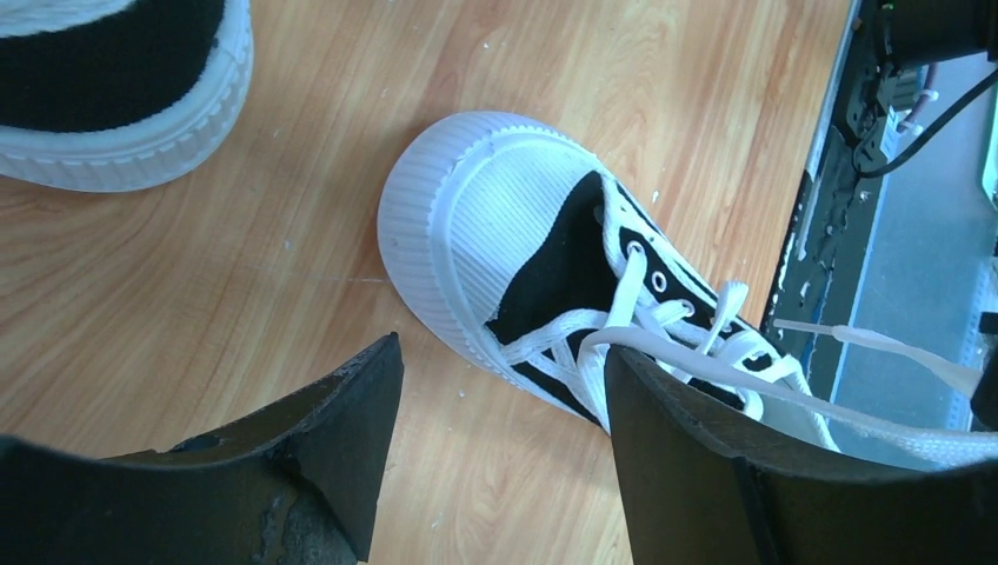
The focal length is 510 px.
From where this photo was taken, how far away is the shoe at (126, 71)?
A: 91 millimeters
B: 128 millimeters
A
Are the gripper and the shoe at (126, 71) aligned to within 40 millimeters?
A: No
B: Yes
A
